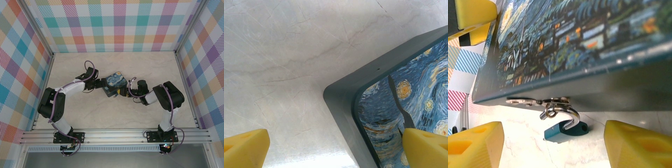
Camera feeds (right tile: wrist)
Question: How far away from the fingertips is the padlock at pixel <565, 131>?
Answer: Something like 2.1 centimeters.

